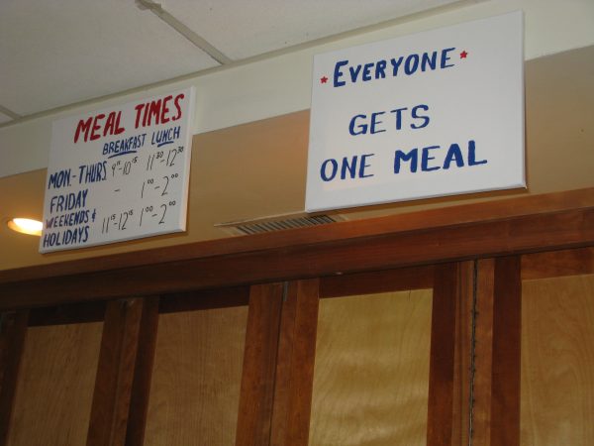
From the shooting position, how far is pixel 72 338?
3172 millimetres

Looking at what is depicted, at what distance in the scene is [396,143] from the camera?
245 centimetres

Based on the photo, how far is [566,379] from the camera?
2.18 meters

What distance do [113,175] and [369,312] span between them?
107 centimetres

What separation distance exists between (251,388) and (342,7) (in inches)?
45.2

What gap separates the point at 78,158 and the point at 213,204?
0.85m

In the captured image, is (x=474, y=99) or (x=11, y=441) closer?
(x=474, y=99)

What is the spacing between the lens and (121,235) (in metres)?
2.94

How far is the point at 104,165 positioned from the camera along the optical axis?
122 inches

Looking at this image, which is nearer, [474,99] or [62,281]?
[474,99]

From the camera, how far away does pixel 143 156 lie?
9.90ft

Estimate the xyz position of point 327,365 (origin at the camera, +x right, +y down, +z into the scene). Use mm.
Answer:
(86, 406, 2566)

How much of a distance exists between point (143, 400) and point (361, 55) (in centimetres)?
130

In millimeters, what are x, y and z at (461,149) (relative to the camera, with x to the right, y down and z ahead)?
(431, -193, 2346)

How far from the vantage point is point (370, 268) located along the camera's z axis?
101 inches

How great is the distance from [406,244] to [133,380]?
1.06m

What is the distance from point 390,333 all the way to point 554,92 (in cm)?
92

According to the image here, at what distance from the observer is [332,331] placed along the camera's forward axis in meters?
2.60

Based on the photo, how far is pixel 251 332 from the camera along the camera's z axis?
2.75 metres

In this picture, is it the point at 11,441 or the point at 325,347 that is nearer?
the point at 325,347

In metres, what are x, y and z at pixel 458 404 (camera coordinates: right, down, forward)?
(0.41, 0.46, 2.29)
